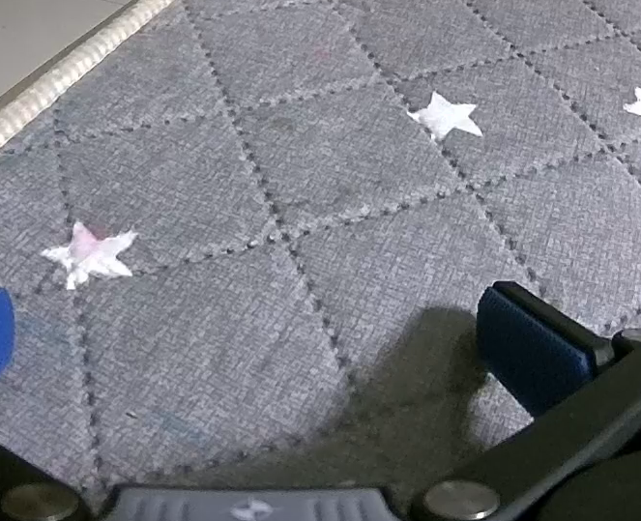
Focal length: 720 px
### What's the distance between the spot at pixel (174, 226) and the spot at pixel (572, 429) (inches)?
4.6

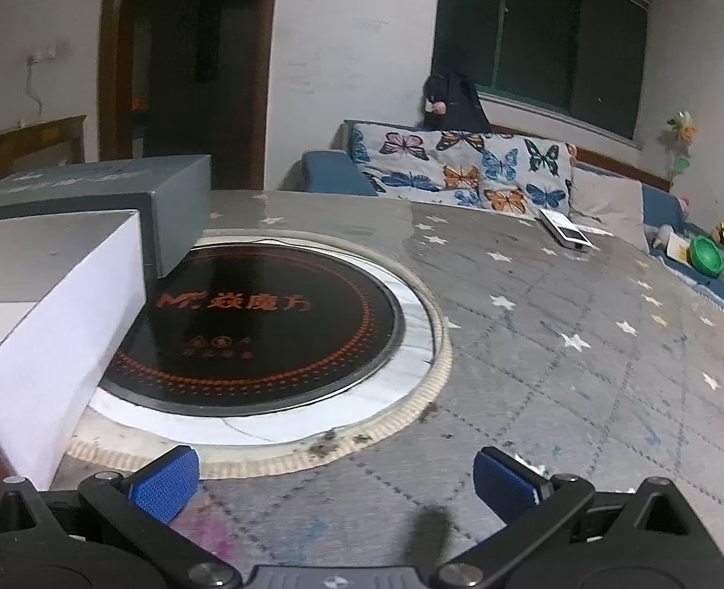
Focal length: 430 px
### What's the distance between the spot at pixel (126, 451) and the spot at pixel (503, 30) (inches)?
126.5

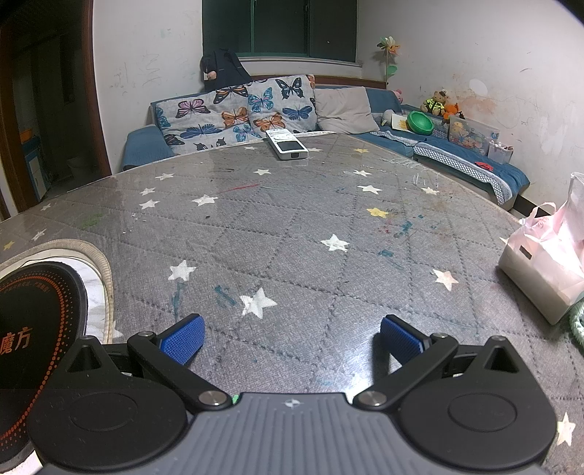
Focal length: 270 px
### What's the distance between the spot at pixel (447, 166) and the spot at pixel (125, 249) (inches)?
71.9

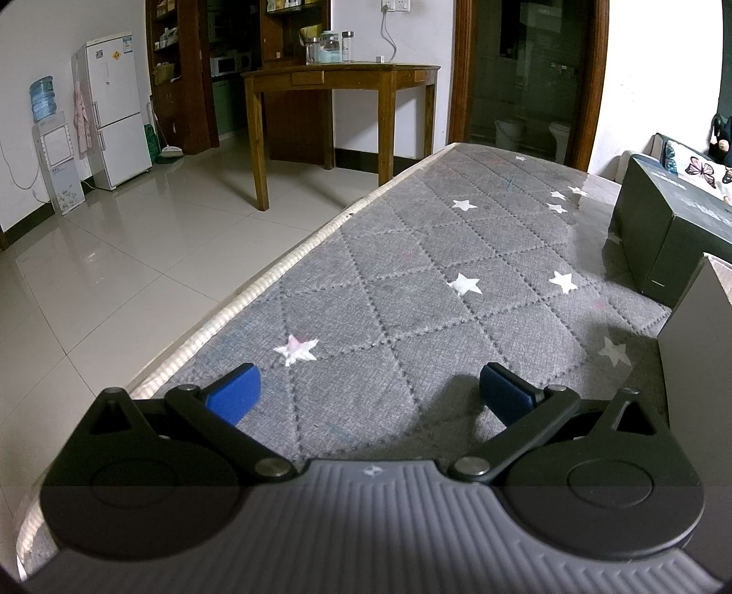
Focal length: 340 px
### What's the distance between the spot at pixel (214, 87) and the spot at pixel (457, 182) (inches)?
144.9

